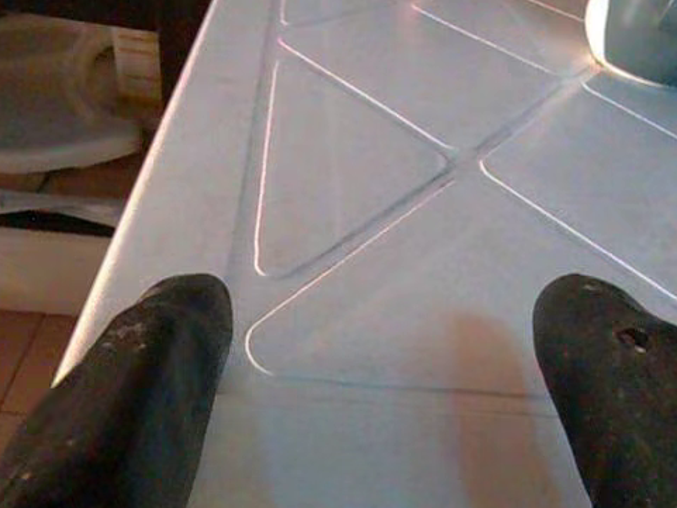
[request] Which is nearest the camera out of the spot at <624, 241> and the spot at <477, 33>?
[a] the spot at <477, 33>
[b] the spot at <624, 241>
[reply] [b]
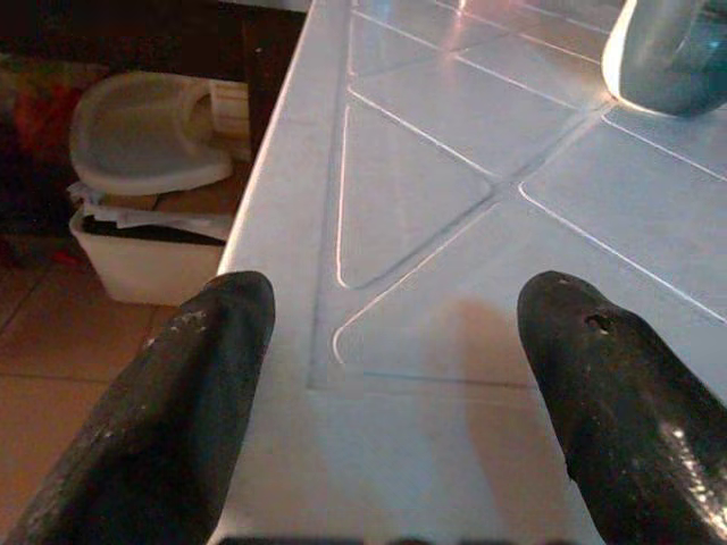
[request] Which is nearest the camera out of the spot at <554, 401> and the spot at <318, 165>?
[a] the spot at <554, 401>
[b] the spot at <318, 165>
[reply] [a]
